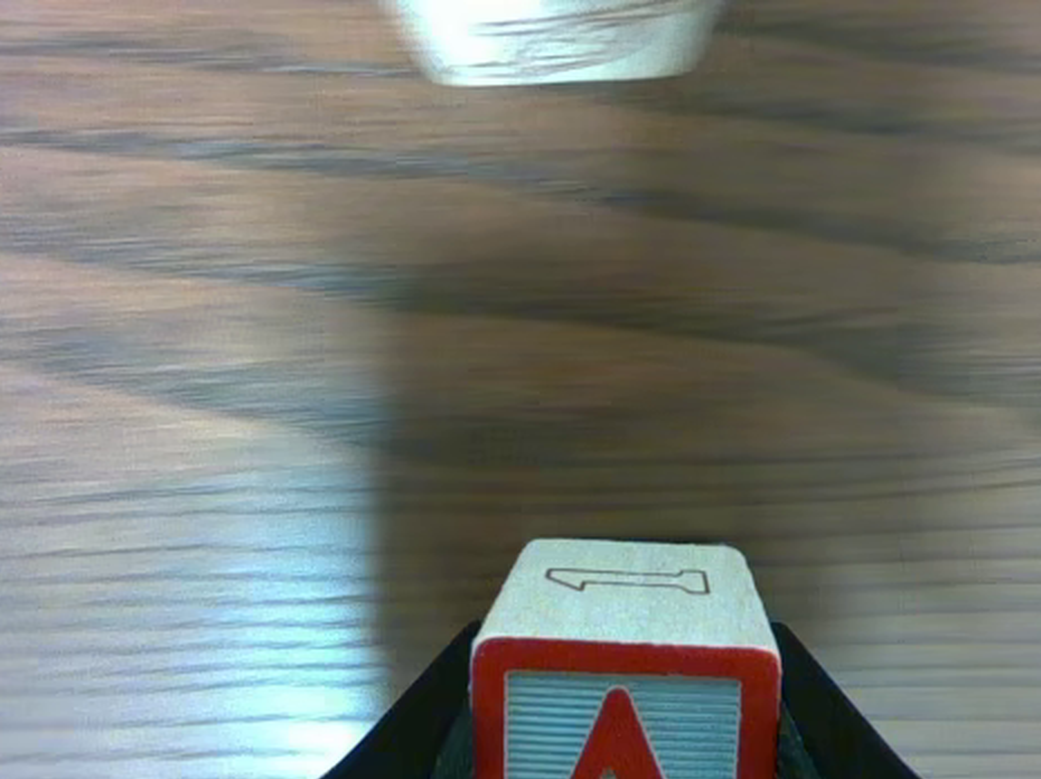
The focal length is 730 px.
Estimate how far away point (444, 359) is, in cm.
9.6
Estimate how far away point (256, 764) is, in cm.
10.1
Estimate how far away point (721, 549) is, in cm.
9.8
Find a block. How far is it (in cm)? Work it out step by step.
Position in the image: (623, 648)
Edges: (471, 672), (780, 672)
Size in pixels = 780 − 471 = 309 px
Real size ≈ 3.0 cm
Distance from the camera = focal length × real size / size in pixels = 730 × 3.0 / 309 = 7.1 cm
